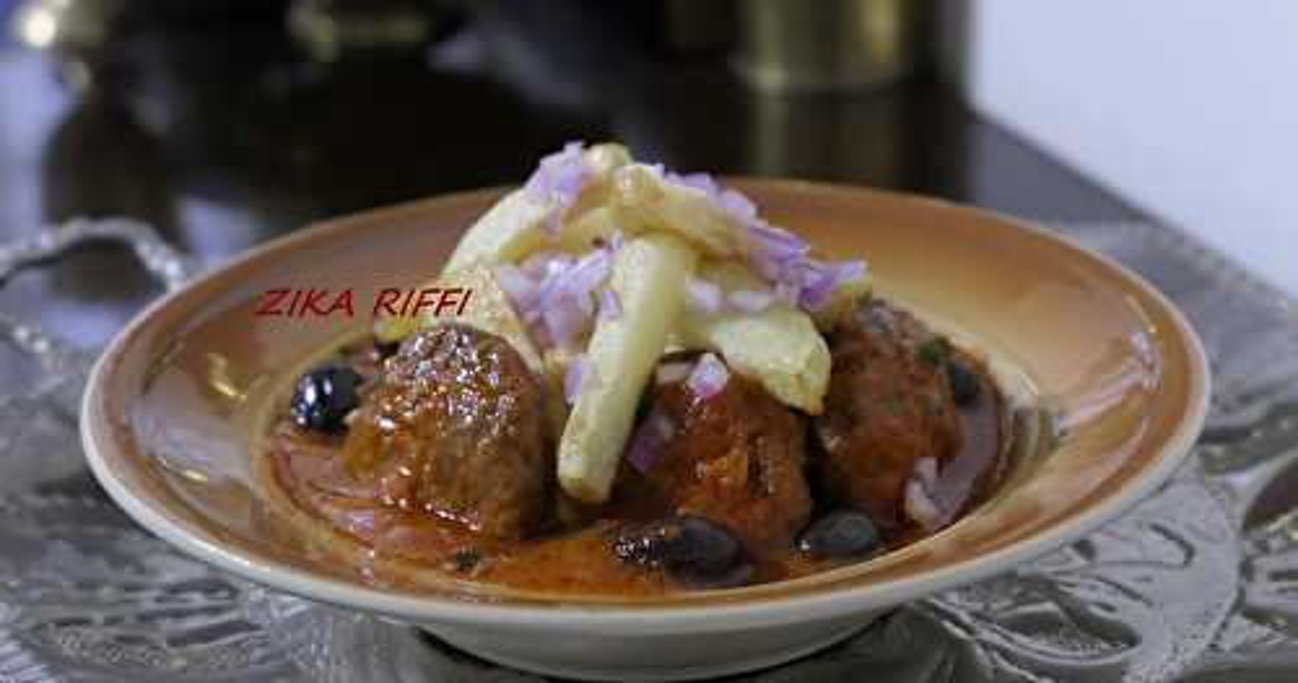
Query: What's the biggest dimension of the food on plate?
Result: Around 151 mm long.
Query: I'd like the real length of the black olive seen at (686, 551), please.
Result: Maybe 26 mm.
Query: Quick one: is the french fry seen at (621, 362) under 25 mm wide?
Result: Yes
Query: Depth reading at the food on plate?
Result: It's 607 mm away.
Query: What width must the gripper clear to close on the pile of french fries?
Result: 81 mm wide.
